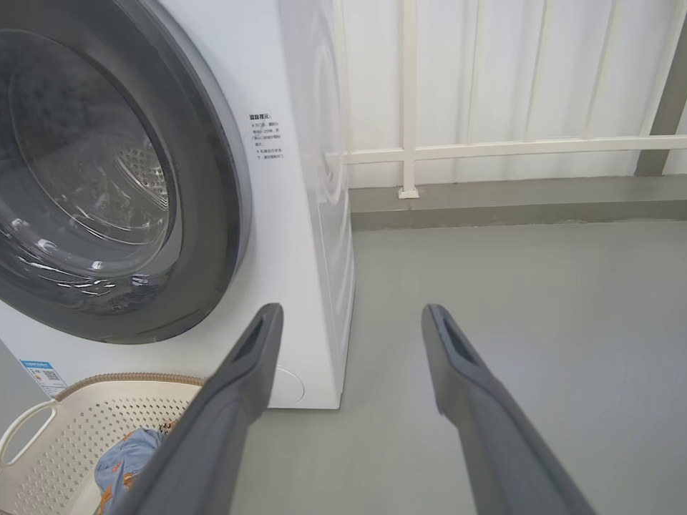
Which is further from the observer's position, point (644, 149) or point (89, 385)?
point (644, 149)

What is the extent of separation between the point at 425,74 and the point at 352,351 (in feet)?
2.680

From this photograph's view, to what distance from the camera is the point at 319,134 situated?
0.462 metres

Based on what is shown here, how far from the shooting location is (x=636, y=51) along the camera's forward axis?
91.5cm

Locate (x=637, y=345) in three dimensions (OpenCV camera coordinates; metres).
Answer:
(0.542, 0.163, 0.636)

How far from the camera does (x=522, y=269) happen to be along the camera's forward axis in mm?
896

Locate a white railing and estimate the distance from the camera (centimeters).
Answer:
(527, 146), 105.3 centimeters

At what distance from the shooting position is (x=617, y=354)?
2.047 feet

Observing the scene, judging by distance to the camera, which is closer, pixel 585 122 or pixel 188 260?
pixel 188 260

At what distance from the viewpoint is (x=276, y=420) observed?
0.582m

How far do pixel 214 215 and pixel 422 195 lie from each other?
94.5 centimetres

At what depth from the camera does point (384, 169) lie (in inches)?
46.28

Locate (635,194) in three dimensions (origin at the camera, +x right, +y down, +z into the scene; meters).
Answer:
(0.887, -0.193, 1.051)

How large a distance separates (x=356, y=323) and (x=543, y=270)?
50.0 centimetres

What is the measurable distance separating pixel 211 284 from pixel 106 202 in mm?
206

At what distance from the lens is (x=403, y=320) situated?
77.1cm

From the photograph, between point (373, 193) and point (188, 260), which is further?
point (373, 193)

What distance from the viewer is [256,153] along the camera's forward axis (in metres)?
0.364
